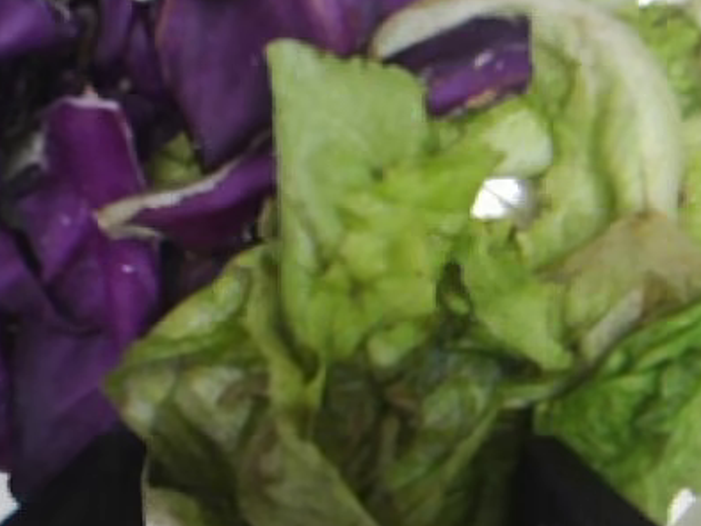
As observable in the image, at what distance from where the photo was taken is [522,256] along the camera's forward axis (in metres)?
0.124

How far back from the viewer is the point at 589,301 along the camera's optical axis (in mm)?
119

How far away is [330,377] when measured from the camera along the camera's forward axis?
11.7 centimetres

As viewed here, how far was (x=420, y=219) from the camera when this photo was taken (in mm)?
115

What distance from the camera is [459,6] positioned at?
0.118 metres

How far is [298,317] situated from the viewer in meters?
0.115

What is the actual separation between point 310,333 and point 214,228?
0.022 meters

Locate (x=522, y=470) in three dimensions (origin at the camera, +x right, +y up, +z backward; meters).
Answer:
(0.024, -0.029, -0.121)

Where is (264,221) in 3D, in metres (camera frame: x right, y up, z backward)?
(-0.012, 0.006, -0.122)

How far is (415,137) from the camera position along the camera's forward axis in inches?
4.62

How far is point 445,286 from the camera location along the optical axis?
12.1 cm

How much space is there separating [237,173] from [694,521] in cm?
9.6

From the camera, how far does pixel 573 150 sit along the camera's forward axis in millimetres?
124

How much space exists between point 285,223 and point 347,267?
1.0 cm

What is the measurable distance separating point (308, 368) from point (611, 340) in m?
0.041

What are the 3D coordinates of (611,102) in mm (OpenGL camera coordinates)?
(36, 22, -120)

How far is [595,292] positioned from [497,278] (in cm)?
1.3
